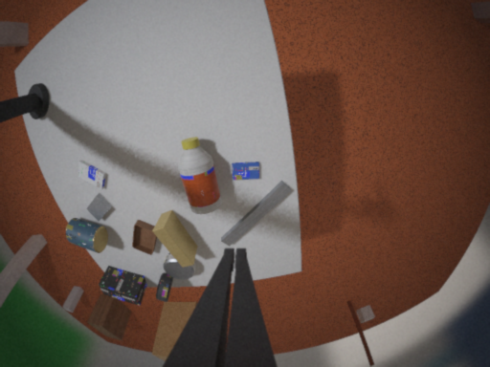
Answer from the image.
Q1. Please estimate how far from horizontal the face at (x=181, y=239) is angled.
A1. 90°

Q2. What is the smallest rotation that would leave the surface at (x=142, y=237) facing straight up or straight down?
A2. 0°

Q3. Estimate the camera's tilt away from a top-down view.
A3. 27°

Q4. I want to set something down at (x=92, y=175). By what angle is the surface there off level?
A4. 1°

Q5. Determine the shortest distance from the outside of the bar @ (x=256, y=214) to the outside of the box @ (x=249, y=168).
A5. 0.04 m

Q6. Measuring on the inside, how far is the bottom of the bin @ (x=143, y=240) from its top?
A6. 0.02 m

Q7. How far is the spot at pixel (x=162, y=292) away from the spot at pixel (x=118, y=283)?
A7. 0.17 m

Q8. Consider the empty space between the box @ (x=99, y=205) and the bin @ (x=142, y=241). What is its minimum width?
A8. 0.07 m

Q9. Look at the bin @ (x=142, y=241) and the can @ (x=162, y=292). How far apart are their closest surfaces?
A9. 0.07 m

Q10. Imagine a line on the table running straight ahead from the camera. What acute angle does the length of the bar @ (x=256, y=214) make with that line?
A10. 44°

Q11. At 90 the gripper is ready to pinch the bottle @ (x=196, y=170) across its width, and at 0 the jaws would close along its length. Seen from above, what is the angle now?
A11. 84°

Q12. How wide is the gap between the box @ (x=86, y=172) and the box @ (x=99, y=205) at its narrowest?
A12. 0.02 m

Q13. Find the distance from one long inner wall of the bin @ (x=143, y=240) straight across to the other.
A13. 0.06 m

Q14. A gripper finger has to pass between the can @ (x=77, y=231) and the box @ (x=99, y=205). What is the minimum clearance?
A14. 0.01 m

